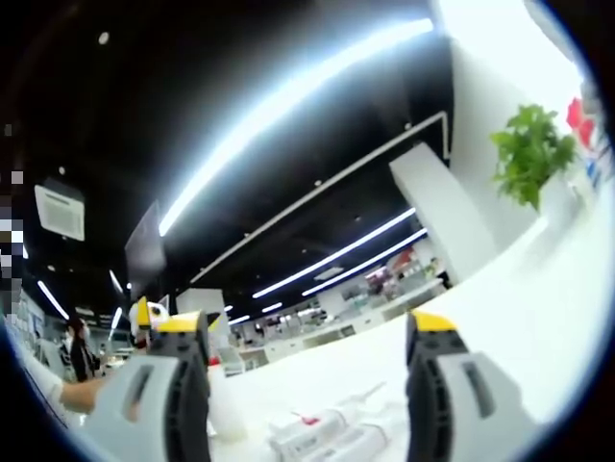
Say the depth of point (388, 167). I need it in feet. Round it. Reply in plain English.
Its depth is about 10 feet.
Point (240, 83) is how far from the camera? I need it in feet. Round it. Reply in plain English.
I'd say 5 feet.
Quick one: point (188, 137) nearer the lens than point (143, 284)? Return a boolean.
False
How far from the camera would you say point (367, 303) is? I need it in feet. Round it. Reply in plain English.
15 feet.
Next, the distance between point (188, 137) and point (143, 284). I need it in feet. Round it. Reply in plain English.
It's about 5 feet.
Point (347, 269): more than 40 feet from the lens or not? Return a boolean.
False
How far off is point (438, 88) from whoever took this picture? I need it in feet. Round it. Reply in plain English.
Its depth is about 6 feet.
